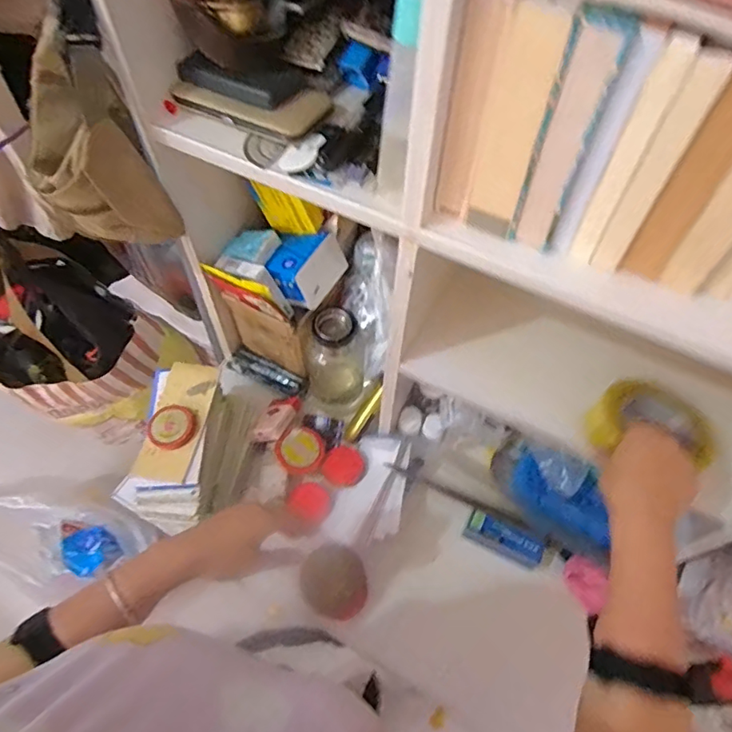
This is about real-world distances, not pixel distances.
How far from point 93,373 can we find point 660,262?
71.3cm

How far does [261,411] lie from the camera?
33.05 inches

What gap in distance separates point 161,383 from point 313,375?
0.219m

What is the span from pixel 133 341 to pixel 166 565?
40.8 centimetres

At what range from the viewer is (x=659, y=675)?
0.373 metres

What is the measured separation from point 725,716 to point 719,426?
0.370 meters

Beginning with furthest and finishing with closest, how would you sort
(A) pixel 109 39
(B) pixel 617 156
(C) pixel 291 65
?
(C) pixel 291 65 > (A) pixel 109 39 > (B) pixel 617 156

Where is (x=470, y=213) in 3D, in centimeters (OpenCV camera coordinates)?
(9.0, -13.2, 45.8)

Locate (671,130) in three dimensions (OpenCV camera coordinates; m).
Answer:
(0.196, -0.151, 0.340)

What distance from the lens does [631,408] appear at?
1.928 ft

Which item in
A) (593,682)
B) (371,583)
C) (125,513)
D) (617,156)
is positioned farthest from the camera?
(125,513)

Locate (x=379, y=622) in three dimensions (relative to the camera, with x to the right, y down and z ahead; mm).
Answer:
(19, 362, 746)

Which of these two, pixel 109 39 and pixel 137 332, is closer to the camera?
pixel 109 39

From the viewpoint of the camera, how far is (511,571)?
2.477 ft

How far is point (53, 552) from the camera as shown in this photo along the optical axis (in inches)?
48.67

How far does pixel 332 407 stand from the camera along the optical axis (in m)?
0.874

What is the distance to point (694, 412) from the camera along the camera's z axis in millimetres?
556

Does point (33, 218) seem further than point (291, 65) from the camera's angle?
Yes

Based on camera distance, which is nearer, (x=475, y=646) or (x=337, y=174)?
(x=337, y=174)

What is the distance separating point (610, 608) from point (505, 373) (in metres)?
0.327

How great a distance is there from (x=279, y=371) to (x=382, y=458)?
0.735 ft

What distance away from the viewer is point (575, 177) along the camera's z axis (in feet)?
1.286

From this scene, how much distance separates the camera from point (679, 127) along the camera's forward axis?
33.6 cm
